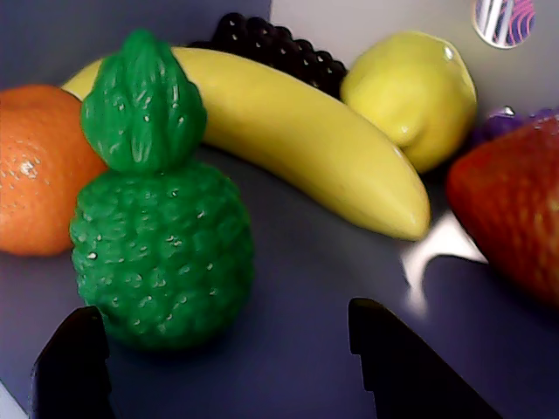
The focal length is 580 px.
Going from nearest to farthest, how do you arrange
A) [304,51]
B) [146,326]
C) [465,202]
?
[146,326]
[465,202]
[304,51]

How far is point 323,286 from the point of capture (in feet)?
0.55

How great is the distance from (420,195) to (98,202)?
99 millimetres

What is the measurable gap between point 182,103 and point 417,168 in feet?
0.42

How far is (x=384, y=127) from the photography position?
209 millimetres

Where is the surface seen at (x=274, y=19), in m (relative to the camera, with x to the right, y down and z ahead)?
(-0.014, -0.103, 0.313)

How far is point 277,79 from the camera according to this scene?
0.21 m

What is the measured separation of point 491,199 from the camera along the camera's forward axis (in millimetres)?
164

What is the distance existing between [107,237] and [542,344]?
12.1 cm

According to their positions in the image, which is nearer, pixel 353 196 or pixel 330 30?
pixel 353 196

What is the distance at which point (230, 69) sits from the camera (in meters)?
0.22

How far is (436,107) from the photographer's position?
213mm

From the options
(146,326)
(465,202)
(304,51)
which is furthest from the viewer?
(304,51)

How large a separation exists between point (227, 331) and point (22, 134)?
0.07 m

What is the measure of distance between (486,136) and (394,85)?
0.158 feet

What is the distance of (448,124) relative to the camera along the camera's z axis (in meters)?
0.22

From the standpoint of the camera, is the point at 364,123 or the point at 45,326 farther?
the point at 364,123

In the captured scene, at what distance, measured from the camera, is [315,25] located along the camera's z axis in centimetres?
30.1

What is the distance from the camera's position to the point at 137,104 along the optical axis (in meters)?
0.12

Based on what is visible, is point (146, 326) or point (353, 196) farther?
point (353, 196)

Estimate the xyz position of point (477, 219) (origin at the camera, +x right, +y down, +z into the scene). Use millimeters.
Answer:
(53, 4, 171)

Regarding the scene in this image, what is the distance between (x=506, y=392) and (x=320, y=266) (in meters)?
0.06

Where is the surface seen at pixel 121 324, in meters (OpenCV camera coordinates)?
(-0.039, 0.026, 0.123)
